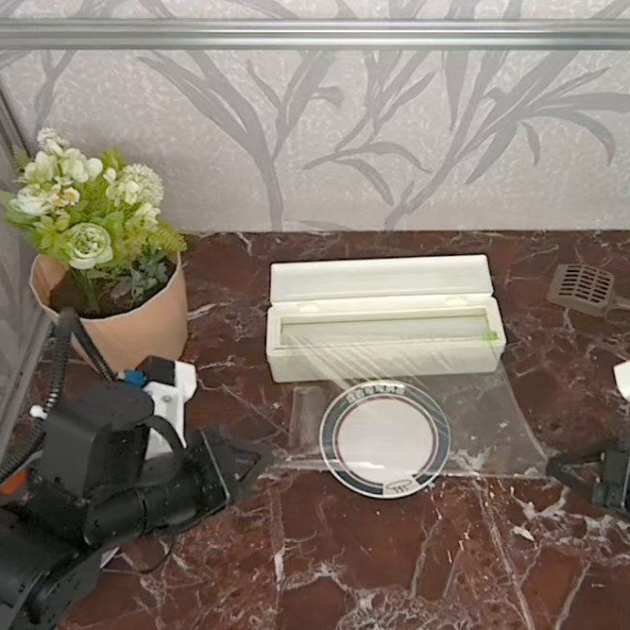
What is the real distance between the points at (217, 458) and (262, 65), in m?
0.659
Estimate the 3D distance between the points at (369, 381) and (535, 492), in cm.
26.9
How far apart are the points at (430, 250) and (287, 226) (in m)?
0.265
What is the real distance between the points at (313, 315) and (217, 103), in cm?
35.7
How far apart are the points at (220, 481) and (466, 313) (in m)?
0.577
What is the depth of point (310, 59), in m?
1.017
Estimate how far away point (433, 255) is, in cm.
121.2
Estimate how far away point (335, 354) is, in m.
0.931
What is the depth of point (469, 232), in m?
1.242
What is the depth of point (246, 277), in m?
1.181
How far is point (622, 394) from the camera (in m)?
0.628
